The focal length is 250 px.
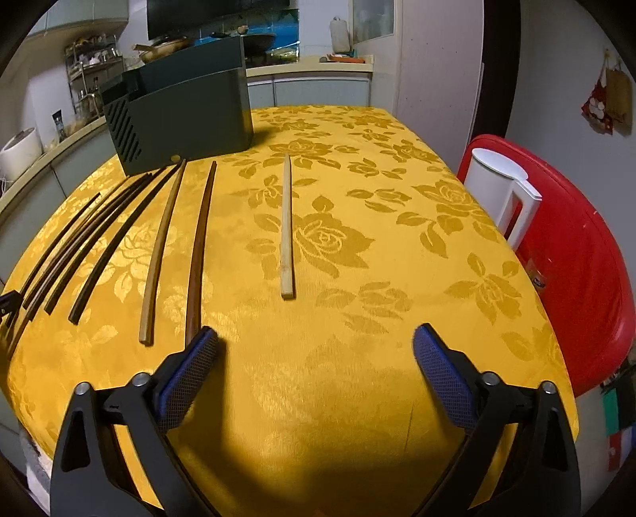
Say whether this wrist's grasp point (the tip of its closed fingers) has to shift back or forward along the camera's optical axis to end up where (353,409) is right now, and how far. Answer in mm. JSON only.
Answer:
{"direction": "back", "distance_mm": 38}

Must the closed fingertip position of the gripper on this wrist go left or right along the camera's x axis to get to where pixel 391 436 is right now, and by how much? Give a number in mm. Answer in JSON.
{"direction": "right", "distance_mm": 31}

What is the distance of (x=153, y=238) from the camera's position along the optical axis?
17.2 cm

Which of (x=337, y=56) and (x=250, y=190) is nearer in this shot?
(x=250, y=190)

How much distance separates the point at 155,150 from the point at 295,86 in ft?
2.464

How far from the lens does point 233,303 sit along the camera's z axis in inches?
5.13

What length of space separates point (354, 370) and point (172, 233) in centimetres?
16.9

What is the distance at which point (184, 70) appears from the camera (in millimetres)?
217

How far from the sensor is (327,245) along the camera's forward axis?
160 millimetres

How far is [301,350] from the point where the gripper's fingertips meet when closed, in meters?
0.020

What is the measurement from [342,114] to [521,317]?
1.482 ft

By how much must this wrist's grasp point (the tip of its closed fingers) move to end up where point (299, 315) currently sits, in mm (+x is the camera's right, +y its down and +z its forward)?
(-10, -8, -4)

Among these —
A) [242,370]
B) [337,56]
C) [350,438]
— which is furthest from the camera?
[337,56]

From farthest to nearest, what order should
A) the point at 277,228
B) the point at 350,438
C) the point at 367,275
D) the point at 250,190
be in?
the point at 250,190
the point at 277,228
the point at 367,275
the point at 350,438

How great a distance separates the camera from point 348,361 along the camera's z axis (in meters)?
0.107

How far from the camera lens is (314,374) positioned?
10.4 cm

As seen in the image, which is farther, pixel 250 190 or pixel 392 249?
pixel 250 190

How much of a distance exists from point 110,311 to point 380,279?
182 mm

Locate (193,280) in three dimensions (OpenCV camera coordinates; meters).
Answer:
(-0.076, 0.012, 0.139)

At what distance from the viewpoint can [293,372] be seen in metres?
0.104

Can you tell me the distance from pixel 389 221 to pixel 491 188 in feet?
1.131

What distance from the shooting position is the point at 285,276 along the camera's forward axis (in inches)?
5.52

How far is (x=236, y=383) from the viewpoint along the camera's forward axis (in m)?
0.100

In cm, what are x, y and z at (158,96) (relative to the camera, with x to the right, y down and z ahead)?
(-19.6, -20.4, 20.5)

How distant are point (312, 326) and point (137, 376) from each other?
0.085 metres

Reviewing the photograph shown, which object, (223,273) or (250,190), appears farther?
(250,190)

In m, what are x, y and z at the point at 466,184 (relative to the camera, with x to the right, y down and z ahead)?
(0.319, -0.162, 0.430)
